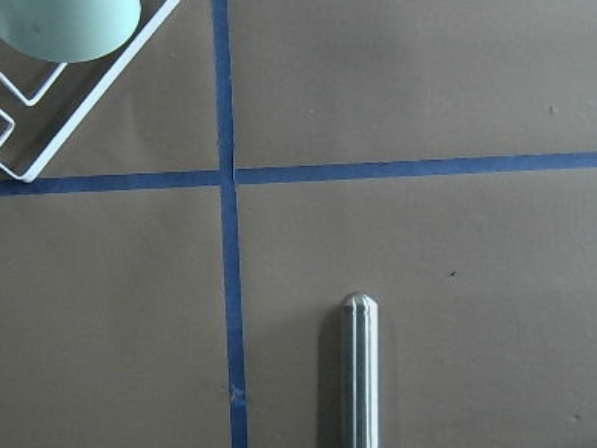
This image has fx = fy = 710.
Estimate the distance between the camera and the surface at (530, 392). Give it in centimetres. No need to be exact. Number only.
44

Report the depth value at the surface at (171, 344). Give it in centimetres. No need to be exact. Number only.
43

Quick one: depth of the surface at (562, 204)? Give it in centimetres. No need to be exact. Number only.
45

